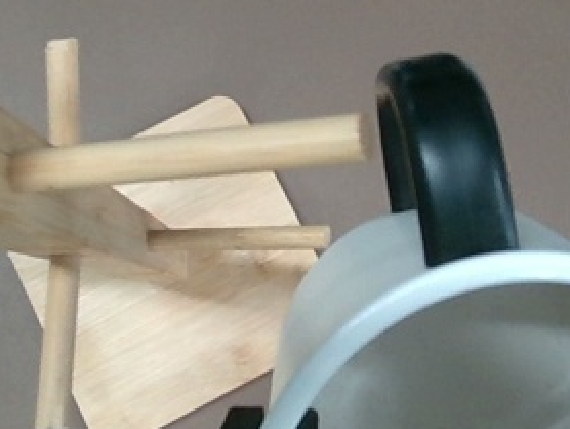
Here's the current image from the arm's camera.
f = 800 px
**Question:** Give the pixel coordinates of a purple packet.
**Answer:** No purple packet in this image

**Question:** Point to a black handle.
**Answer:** 443,152

